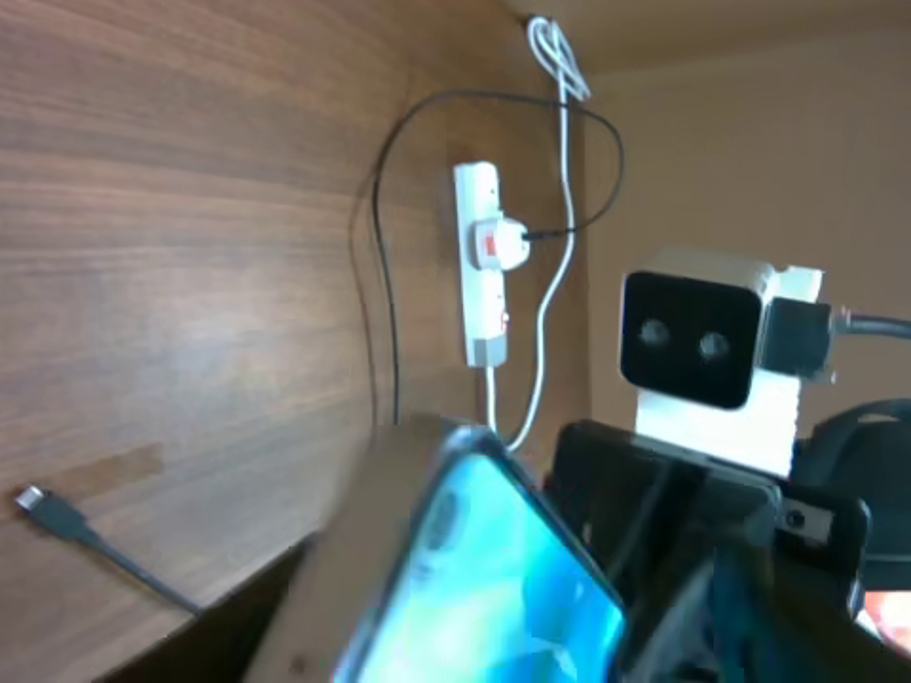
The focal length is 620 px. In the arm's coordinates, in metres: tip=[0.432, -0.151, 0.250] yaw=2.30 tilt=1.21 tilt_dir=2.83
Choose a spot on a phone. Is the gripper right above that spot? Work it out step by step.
Phone: at (492, 568)
Where the gripper would land: (526, 561)
Gap right in the image ≈ -0.018 m
Gap up in the image ≈ 0.005 m
Image right, in the arm's axes = (cos(yaw), sin(yaw)) = (cos(2.30), sin(2.30)) = (-0.666, 0.746)
Image up, in the arm's axes = (-sin(yaw), cos(yaw)) = (-0.746, -0.666)
Move = gap right * image right + gap up * image up = -0.018 * (-0.666, 0.746) + 0.005 * (-0.746, -0.666) = (0.008, -0.017) m
Target = tip + move = (0.432, -0.151) + (0.008, -0.017) = (0.440, -0.168) m
Distance to move = sqrt(0.008^2 + (-0.017)^2) = 0.019 m
Lined up (within 0.02 m)? 0.019 < 0.02, so yes
